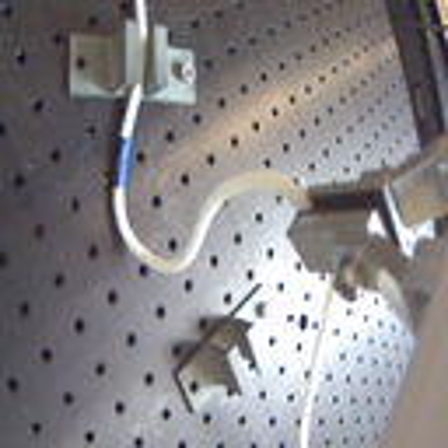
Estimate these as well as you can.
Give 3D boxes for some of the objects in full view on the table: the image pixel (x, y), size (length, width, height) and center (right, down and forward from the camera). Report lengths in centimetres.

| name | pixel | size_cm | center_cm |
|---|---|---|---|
| metal bracket | [99, 64] | [8.8, 3.1, 3.0] | [-5.0, -7.5, 21.9] |
| metal bracket | [225, 358] | [8.4, 4.5, 2.9] | [1.1, 7.6, 26.4] |

